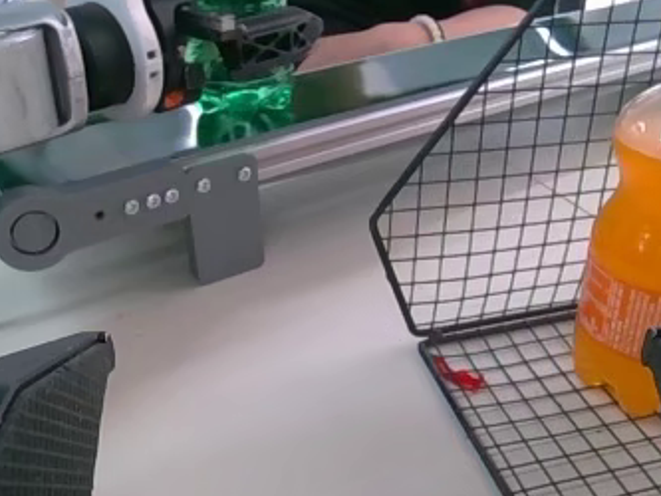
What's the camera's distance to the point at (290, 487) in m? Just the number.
0.307
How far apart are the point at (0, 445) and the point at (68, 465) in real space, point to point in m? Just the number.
0.017
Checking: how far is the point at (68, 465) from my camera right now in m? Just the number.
0.083
